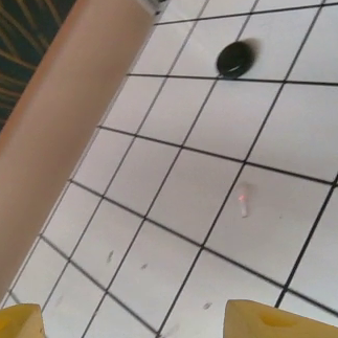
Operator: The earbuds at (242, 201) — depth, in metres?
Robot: 0.417 m.
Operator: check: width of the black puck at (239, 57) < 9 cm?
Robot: Yes.
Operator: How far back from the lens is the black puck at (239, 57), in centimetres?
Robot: 49.6 cm.
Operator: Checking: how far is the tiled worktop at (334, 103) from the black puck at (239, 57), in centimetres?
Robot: 14.0 cm.
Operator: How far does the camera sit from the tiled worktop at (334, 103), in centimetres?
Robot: 39.5 cm.
